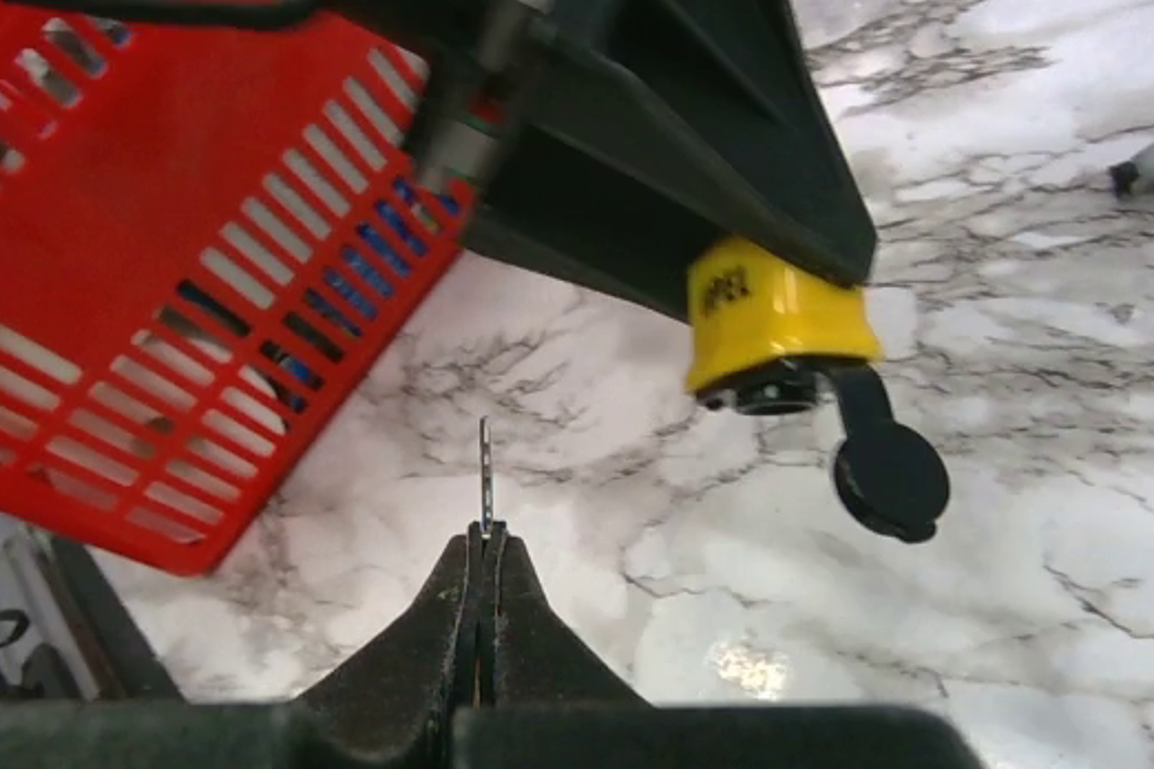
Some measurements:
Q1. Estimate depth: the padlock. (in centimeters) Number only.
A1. 17.7

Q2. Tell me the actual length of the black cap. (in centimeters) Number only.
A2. 2.9

